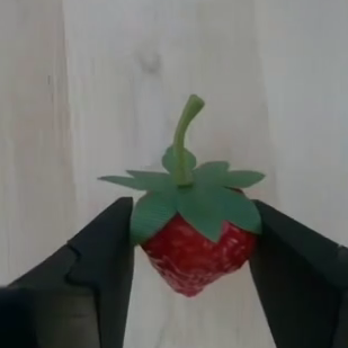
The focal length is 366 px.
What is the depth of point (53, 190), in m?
0.176
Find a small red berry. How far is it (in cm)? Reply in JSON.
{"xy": [194, 252], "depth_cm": 9.2}
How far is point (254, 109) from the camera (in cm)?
16.6
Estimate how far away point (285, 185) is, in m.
0.162
